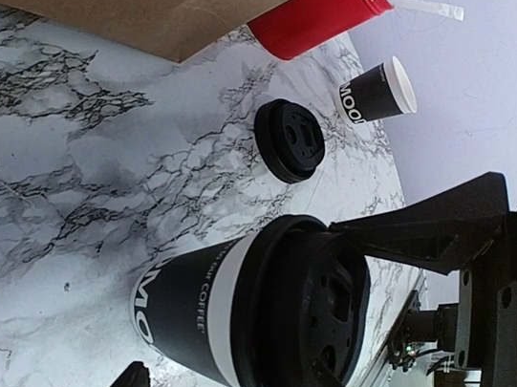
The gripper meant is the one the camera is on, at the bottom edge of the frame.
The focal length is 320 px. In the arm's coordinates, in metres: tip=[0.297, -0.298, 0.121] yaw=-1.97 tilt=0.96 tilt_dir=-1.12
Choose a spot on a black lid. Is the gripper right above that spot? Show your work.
Black lid: pixel (288, 130)
Spot straight below the gripper: (96, 330)
Gap right in the image ≈ 0.171 m
Gap up in the image ≈ 0.174 m
Image right, in the arm's axes = (cos(yaw), sin(yaw)) = (cos(-1.97), sin(-1.97)) = (-0.389, -0.921)
Image up, in the arm's axes = (-sin(yaw), cos(yaw)) = (0.921, -0.389)
Move = gap right × image right + gap up × image up = 0.171 × (-0.389, -0.921) + 0.174 × (0.921, -0.389) = (0.094, -0.225) m
New position = tip + move = (0.297, -0.298) + (0.094, -0.225) = (0.391, -0.523) m
Distance to move = √(0.094² + (-0.225)²) = 0.244 m
Lined up (within 0.02 m)? 0.244 ≥ 0.02, so no
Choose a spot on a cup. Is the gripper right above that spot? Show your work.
Cup: pixel (381, 94)
Spot straight below the gripper: (96, 330)
Gap right in the image ≈ 0.325 m
Gap up in the image ≈ 0.269 m
Image right, in the arm's axes = (cos(yaw), sin(yaw)) = (cos(-1.97), sin(-1.97)) = (-0.389, -0.921)
Image up, in the arm's axes = (-sin(yaw), cos(yaw)) = (0.921, -0.389)
Move = gap right × image right + gap up × image up = 0.325 × (-0.389, -0.921) + 0.269 × (0.921, -0.389) = (0.121, -0.404) m
New position = tip + move = (0.297, -0.298) + (0.121, -0.404) = (0.418, -0.702) m
Distance to move = √(0.121² + (-0.404)²) = 0.422 m
Lined up (within 0.02 m)? 0.422 ≥ 0.02, so no
